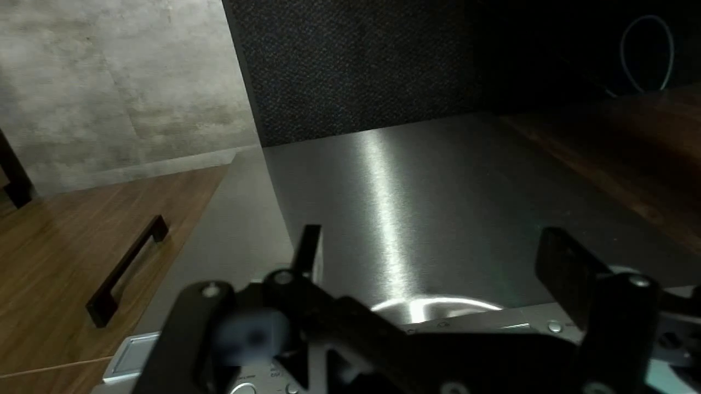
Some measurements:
Compared with point (x=211, y=133), is the cabinet handle at pixel (x=104, y=303) closer to the camera? -> Yes.
Say the depth of point (x=46, y=251). -> 676 millimeters.
From the camera, how far is point (x=32, y=269)? -> 628 millimeters.
